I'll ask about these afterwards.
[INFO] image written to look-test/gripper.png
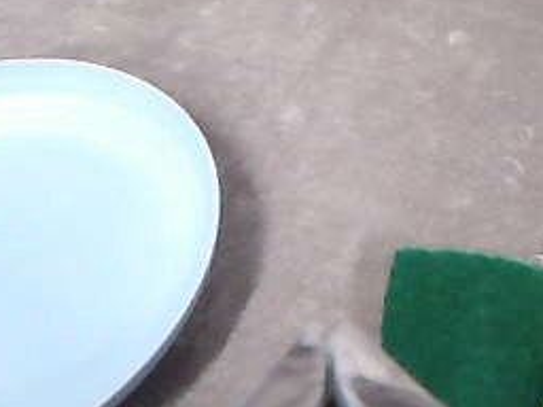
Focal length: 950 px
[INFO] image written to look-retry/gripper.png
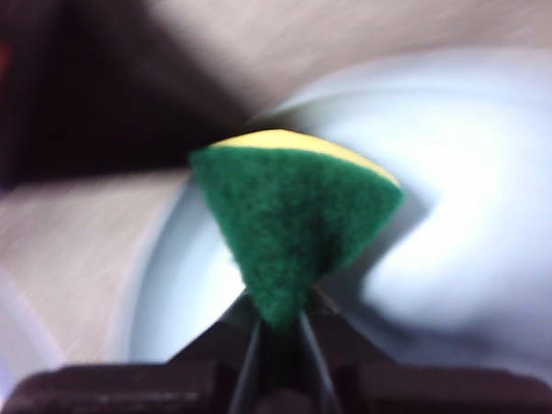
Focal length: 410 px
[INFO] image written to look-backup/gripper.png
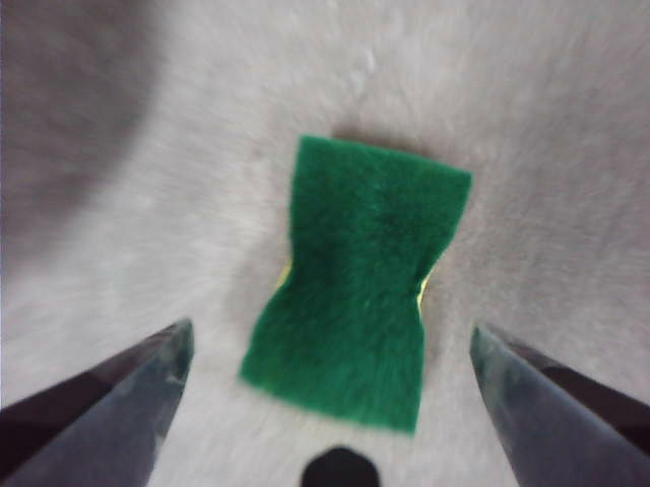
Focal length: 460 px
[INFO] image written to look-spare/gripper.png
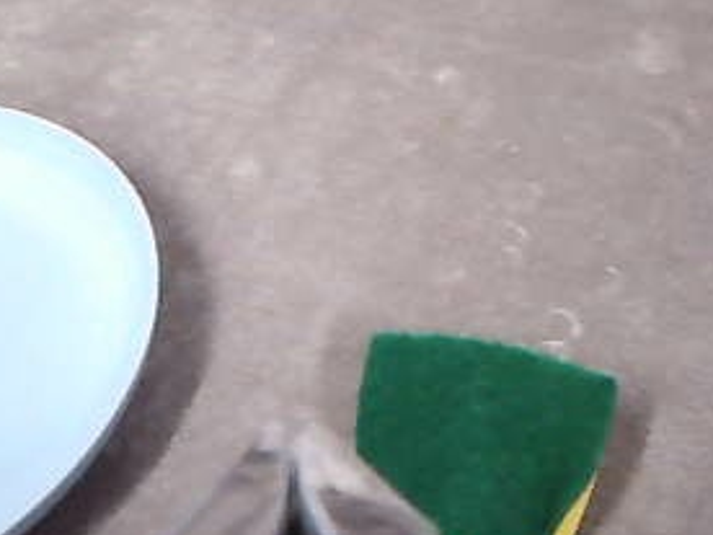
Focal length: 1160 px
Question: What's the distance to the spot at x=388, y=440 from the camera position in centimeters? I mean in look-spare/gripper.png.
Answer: 30.5

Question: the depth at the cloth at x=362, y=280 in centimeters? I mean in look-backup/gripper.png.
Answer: 16.7

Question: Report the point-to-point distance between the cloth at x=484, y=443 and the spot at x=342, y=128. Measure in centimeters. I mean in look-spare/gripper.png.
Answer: 16.4

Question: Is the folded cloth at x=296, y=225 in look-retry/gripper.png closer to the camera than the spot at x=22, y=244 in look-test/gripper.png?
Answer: yes

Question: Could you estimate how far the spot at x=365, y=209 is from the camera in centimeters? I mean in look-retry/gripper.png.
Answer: 14.4

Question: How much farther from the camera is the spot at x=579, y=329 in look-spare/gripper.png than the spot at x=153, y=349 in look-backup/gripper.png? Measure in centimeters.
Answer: 25.1

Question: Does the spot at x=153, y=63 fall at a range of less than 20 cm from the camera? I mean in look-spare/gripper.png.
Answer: no

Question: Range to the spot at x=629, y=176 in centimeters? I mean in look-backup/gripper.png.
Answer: 19.8

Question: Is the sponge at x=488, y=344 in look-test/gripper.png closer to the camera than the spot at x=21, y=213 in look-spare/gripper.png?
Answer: yes

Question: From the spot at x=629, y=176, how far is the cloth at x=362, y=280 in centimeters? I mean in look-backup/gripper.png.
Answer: 12.8

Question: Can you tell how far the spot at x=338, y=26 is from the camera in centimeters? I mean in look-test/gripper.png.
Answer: 44.7

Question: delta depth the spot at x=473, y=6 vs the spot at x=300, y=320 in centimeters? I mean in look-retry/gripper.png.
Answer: 20.5

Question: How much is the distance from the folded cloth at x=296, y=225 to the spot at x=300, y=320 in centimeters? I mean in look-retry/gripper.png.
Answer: 2.7

